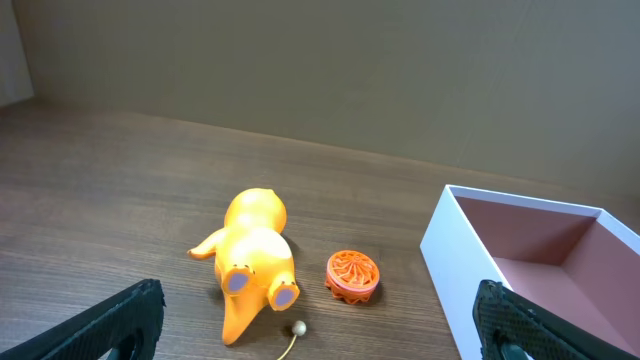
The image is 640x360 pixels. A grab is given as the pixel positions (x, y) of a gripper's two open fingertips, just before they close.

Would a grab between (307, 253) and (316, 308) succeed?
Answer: No

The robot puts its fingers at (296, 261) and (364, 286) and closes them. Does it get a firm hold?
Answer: No

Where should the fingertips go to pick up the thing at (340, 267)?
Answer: [[315, 270], [385, 294]]

